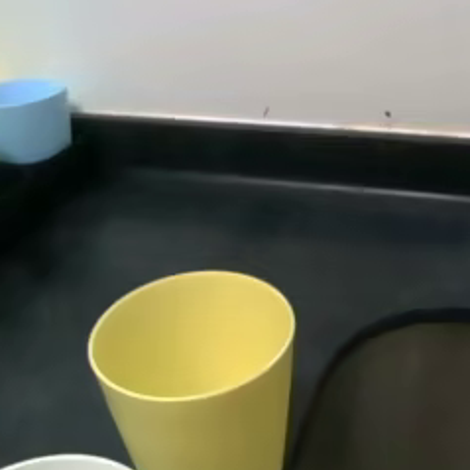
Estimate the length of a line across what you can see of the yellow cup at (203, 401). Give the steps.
Real size ≈ 6.8 cm
Opposite edges: (109, 401), (288, 401)
Size in pixels = 288 − 109 = 179 px
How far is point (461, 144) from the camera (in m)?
0.50
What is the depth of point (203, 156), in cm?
55.9
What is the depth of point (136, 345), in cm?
27.4
